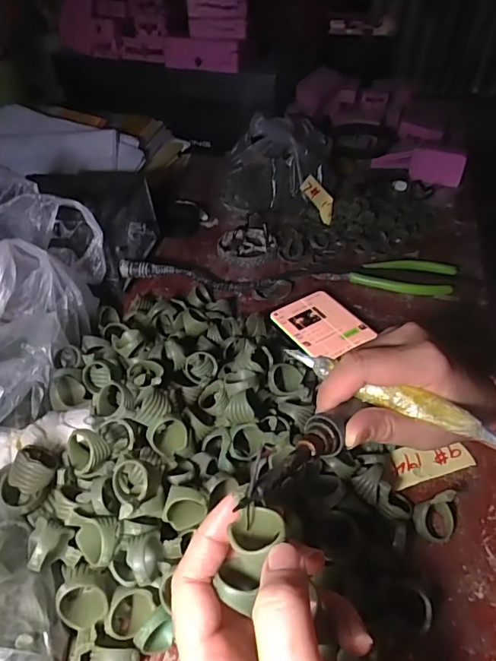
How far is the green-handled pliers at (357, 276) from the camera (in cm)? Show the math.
Edge pixels: (279, 276), (453, 286)
Actual size parallel to the image plane ≈ 18.9 cm
Size in the image = √((453 − 279)² + (286 − 276)²) = 174 px
Focal length ≈ 470 px
Distance from the camera = focal length × actual size ÷ size in the image = 470 × 18.9 ÷ 174 = 51.1 cm
